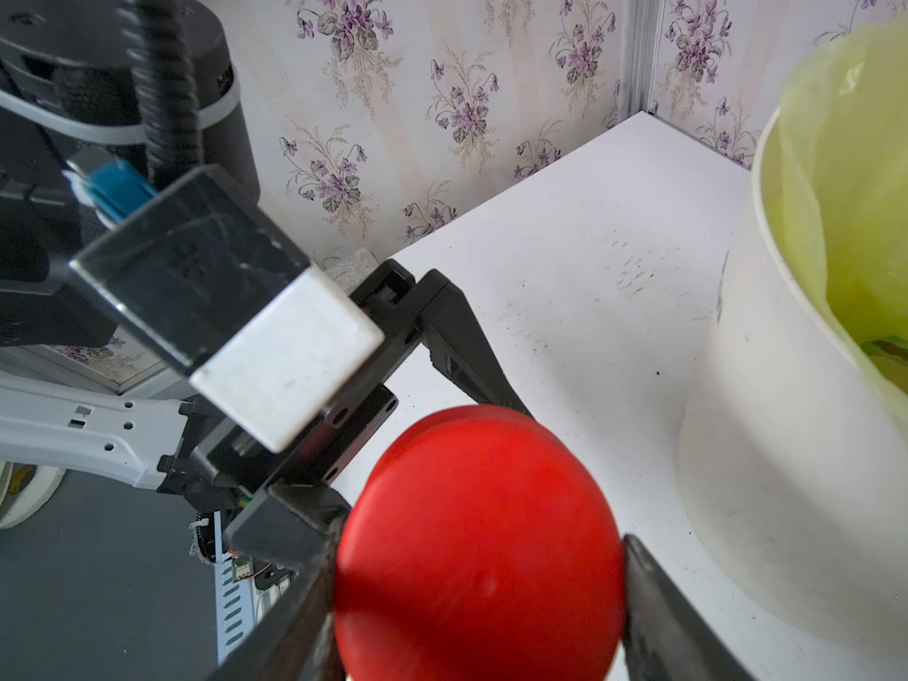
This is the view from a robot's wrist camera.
Is it an upward or downward move in the gripper's image to point at the yellow bag seen at 895,211?
(1) down
(2) up
Answer: 2
find the forward offset of the yellow bag seen at 895,211 from the fingertips along the approach axis
(1) 64 mm
(2) 38 mm
(3) 108 mm
(4) 184 mm
Answer: 4
Left or right of the claw is the yellow bag seen at 895,211?
(1) left
(2) right
Answer: 2
